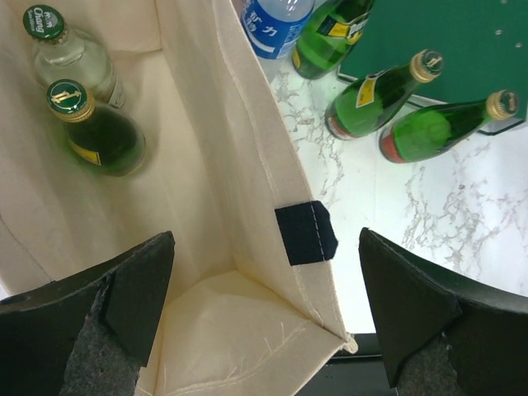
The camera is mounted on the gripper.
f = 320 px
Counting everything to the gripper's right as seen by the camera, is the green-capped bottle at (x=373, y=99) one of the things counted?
yes
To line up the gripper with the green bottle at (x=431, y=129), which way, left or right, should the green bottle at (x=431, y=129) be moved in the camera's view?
left
